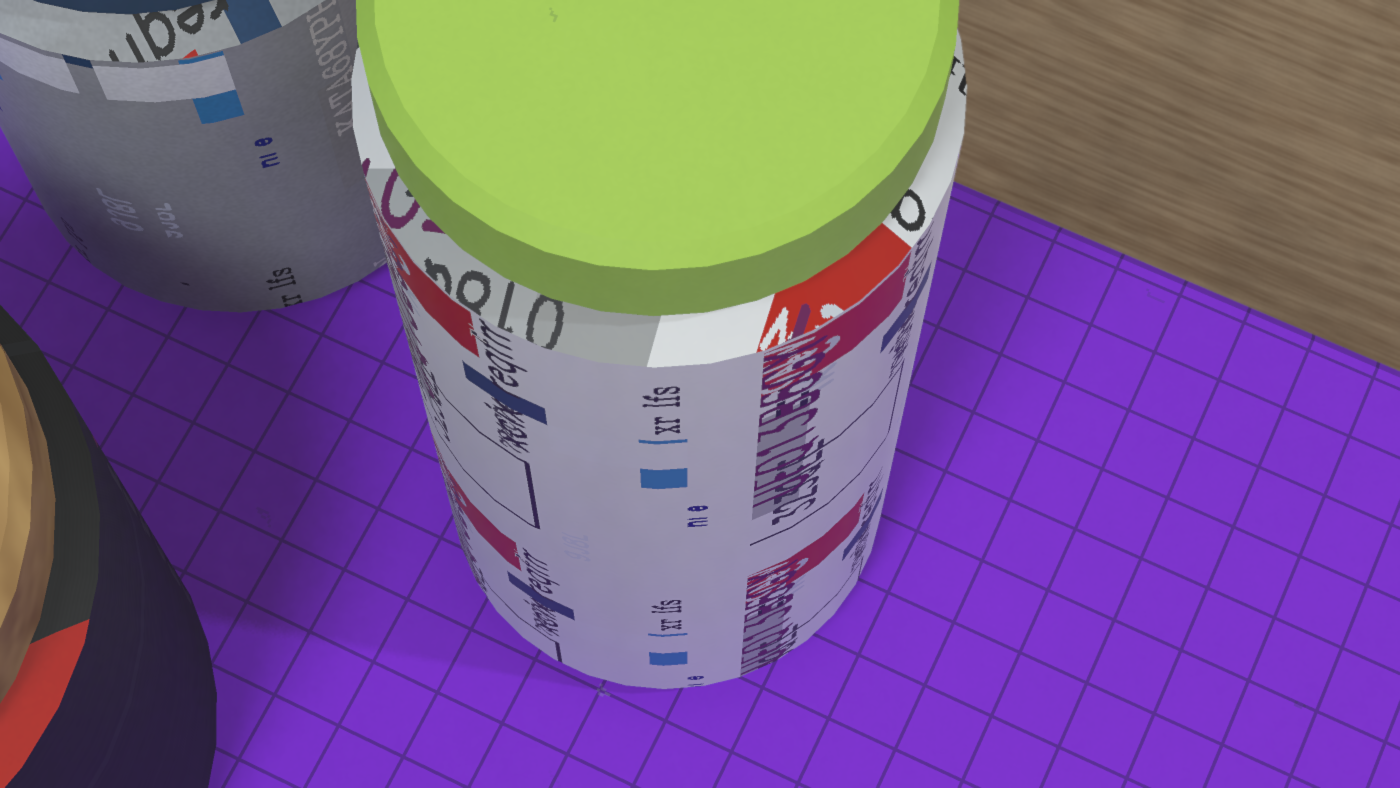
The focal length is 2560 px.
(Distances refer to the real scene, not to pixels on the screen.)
If I drew a straight line from point (418, 597) to point (349, 180), how long would it be? A rough figure will do. -> 64 millimetres.
How far is point (349, 180) from where the picture was taken? A rough figure will do. -> 369 millimetres.
How far do you reckon point (837, 124) is from point (1098, 58)? A rough figure will do. -> 980 millimetres.
What's the z-distance of point (557, 502) from the camera? A rough figure will do. -> 304 millimetres.
Measure how far point (467, 94) and point (522, 256) are from each other. A rough figure will do. -> 17 millimetres.
So how far away from us is point (467, 94) in this picture? A rough figure will do. -> 247 millimetres.
